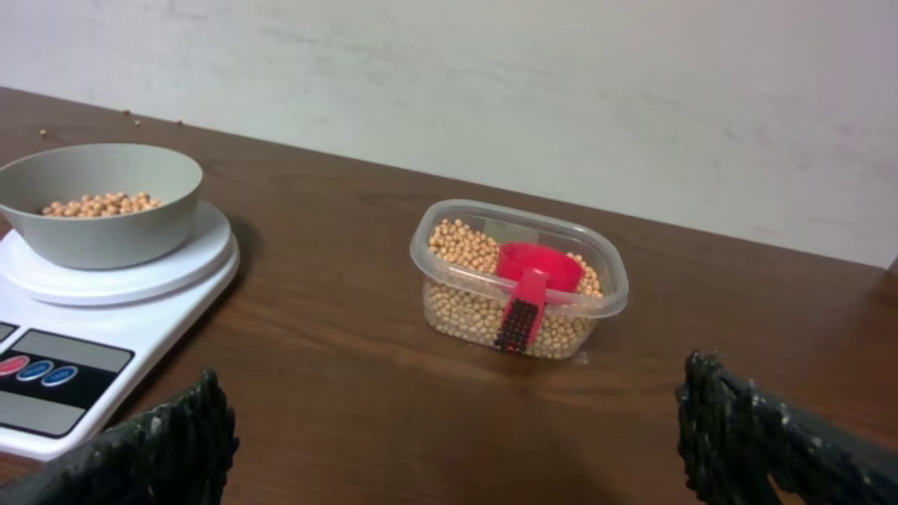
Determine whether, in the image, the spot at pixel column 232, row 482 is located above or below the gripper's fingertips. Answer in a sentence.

In the image, the spot at pixel column 232, row 482 is below the gripper's fingertips.

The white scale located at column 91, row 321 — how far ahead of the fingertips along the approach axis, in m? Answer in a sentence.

Along where the gripper points, the separation between its tips and the white scale located at column 91, row 321 is 0.162 meters.

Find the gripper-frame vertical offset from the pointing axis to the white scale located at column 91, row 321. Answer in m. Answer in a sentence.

The up/down move of the end effector in its own frame that lines it up with the white scale located at column 91, row 321 is 0.085 meters down.

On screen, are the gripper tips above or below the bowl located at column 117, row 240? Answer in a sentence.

In the photo, the gripper tips are below the bowl located at column 117, row 240.

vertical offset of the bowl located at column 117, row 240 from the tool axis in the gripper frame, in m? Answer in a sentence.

In gripper coordinates, the vertical correction needed to align with the bowl located at column 117, row 240 is 0.039 meters down.

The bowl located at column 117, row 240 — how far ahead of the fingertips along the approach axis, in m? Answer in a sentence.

Along where the gripper points, the separation between its tips and the bowl located at column 117, row 240 is 0.183 meters.

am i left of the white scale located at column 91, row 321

no

